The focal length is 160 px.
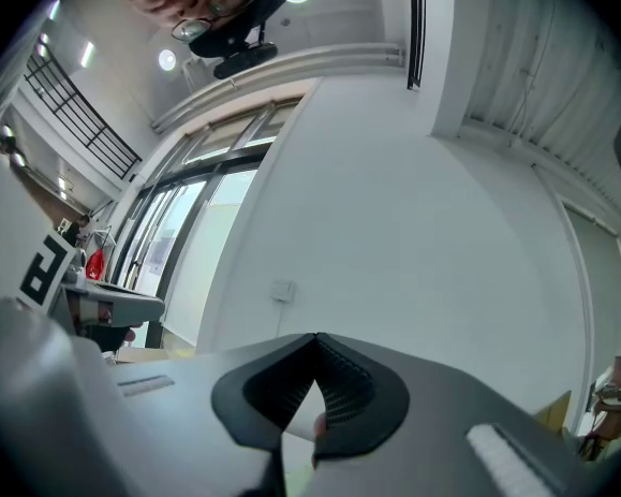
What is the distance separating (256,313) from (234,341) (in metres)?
0.16

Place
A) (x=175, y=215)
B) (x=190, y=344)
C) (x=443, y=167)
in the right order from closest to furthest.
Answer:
(x=443, y=167), (x=190, y=344), (x=175, y=215)

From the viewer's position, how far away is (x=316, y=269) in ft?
2.11

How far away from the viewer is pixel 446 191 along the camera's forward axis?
649 mm

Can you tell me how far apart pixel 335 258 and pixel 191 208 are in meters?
1.68

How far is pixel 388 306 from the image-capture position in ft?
1.71

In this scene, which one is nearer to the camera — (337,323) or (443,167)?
(337,323)

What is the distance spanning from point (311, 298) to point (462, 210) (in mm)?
816

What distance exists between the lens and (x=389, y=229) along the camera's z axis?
63.9cm

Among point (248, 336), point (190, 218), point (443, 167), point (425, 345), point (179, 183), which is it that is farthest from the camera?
point (179, 183)

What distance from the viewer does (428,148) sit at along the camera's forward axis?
79.3 centimetres

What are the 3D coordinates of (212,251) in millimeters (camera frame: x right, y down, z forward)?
(-822, 24, 1255)

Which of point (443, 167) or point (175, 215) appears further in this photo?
point (175, 215)

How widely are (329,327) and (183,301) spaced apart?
1.29 m

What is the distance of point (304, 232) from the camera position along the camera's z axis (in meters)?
0.73

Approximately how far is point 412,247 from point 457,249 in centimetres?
20.8

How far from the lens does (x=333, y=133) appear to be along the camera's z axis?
1.03 meters

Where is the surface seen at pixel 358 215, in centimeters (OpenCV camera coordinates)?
(21.5, -15.0, 70.1)

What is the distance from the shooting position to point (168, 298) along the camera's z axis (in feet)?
3.87

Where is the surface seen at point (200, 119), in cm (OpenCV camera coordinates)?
(-272.0, -315.8, 293.3)

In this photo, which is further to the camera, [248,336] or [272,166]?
[272,166]

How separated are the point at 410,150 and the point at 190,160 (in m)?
3.08

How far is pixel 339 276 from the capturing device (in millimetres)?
610
